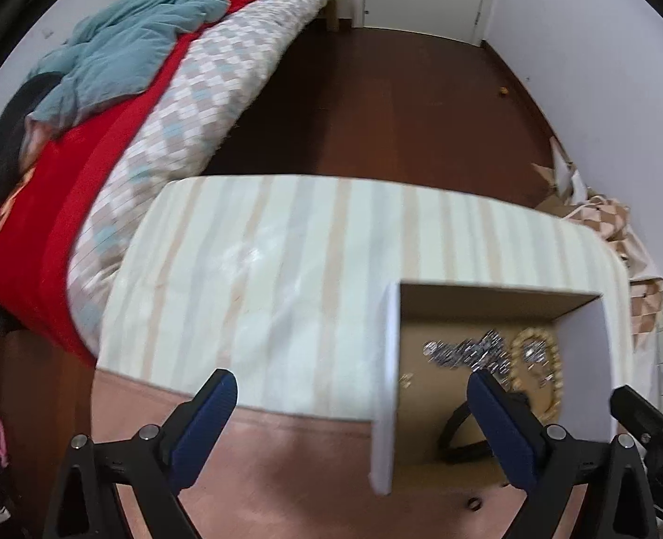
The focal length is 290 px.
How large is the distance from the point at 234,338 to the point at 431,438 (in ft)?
0.57

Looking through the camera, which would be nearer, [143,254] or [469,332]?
[469,332]

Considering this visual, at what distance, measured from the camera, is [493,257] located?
0.24 m

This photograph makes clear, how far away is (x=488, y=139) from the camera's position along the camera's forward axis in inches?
37.63

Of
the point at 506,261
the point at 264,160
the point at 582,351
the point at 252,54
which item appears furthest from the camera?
the point at 264,160

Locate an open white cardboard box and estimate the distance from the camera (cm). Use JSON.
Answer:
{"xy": [386, 392], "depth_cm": 13.4}

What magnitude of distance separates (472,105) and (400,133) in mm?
486

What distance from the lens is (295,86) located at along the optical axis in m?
1.11

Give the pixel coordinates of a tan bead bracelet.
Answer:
(555, 369)

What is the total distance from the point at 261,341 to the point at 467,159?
98.1 cm

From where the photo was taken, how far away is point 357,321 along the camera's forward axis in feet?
0.73

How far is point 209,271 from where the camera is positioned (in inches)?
9.62

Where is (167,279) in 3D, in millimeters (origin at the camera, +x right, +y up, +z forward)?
(-157, -8, 243)

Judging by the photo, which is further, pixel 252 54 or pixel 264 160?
pixel 264 160

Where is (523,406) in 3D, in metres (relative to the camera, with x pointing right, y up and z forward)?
(0.063, -0.045, 0.071)

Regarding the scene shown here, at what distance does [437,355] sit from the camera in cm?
20.5

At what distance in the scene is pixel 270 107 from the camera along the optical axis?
1.04m

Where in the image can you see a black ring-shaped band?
[456,434]

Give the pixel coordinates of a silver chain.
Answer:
(470, 352)

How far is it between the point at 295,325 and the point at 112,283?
8.48 inches

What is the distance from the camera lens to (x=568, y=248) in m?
0.24
